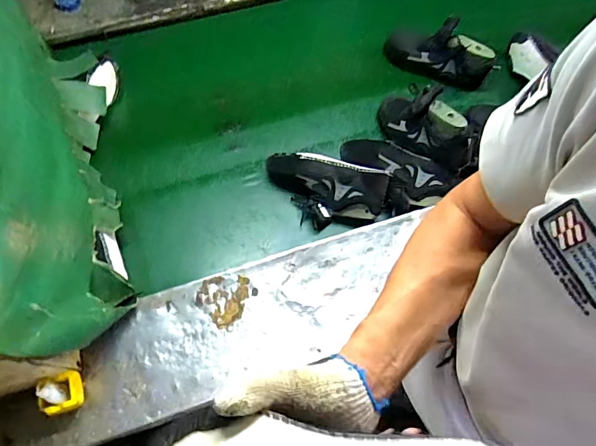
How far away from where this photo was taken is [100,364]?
2.619 feet

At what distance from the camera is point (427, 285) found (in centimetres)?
42.2

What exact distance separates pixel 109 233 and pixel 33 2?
0.736 m

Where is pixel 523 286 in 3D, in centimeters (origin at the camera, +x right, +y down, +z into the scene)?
(16.2, 4.6, 30.6)

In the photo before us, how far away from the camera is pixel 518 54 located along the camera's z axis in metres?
1.128

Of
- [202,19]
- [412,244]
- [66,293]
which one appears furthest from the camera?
[202,19]

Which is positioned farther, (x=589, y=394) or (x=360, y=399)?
(x=360, y=399)

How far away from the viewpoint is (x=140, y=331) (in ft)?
2.694

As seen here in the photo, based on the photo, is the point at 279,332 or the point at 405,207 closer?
the point at 279,332

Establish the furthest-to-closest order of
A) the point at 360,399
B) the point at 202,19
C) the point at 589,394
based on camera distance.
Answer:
the point at 202,19 > the point at 360,399 > the point at 589,394

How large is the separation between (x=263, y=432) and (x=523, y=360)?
0.210 m

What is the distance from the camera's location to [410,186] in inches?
37.69

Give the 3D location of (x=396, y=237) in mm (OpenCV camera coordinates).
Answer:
(210, 31, 909)

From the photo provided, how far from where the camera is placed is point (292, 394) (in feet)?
1.113

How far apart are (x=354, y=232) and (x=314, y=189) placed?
135mm

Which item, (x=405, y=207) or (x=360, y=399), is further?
(x=405, y=207)

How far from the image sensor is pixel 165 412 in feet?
2.499

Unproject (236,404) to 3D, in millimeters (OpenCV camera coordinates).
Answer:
(-45, 132, 310)

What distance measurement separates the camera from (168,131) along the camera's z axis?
3.782ft

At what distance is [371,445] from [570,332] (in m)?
0.154

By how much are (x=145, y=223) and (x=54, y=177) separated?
218 millimetres

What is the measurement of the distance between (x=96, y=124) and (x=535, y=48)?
1.109 metres

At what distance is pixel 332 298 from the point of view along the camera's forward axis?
0.870 m
